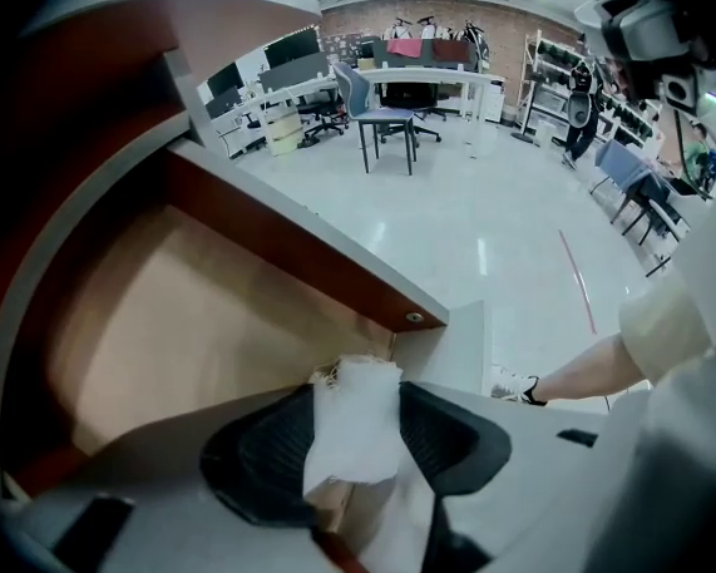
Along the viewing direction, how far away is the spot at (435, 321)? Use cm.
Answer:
13.1
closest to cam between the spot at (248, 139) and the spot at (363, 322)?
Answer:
spot at (363, 322)
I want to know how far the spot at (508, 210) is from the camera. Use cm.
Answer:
104.9
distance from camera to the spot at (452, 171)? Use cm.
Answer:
136.5
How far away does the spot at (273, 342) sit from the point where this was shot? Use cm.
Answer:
11.5
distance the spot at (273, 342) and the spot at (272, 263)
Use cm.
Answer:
5.3
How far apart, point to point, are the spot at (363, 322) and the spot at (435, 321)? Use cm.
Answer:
5.7
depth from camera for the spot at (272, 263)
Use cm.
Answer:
12.3
